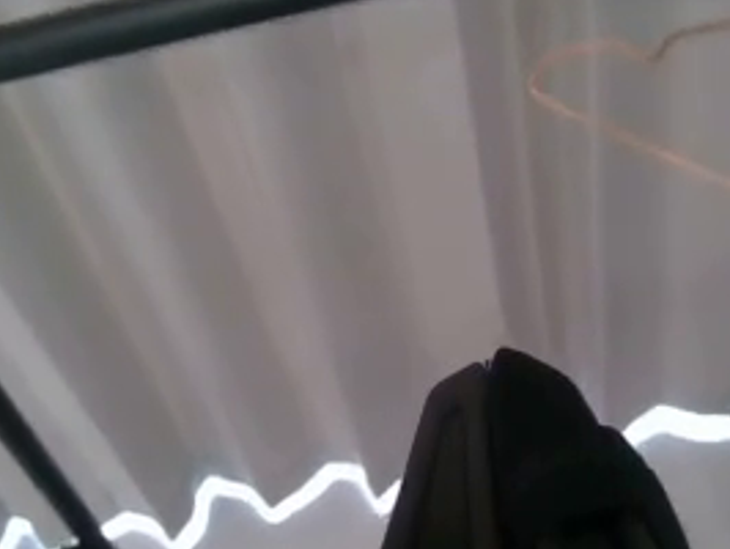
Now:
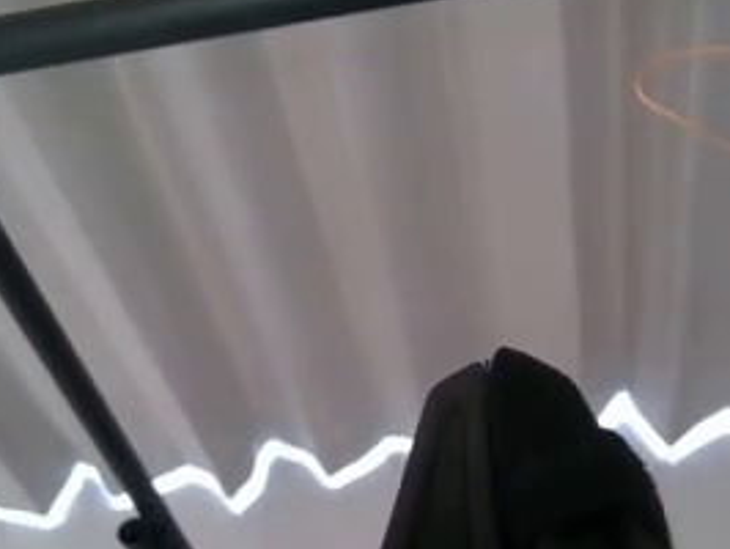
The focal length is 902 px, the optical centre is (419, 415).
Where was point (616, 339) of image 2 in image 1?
[543, 343]
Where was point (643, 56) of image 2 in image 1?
[536, 61]
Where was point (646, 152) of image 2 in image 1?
[548, 153]
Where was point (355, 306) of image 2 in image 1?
[279, 324]
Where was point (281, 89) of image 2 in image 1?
[181, 109]
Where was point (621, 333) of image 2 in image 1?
[547, 338]
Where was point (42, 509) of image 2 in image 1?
out of view
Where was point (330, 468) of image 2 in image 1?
[271, 501]
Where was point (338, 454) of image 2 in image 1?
[278, 486]
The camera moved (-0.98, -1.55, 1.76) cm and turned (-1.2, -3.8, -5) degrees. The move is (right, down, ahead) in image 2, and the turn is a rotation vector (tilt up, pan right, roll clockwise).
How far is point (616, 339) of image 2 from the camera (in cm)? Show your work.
Match in image 1: (543, 343)
Lens distortion: small
With the camera's turn undone = (543, 343) rotated by (1.2, 3.8, 5) degrees = (612, 337)
Parallax in x = 612 - 616 = -4 px, too small to triangulate
Estimated depth ≈ 134.1 cm
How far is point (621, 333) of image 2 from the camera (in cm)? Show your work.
Match in image 1: (547, 338)
Lens distortion: small
With the camera's turn undone = (547, 338) rotated by (1.2, 3.8, 5) degrees = (616, 332)
Parallax in x = 616 - 621 = -5 px, too small to triangulate
Estimated depth ≈ 133.9 cm
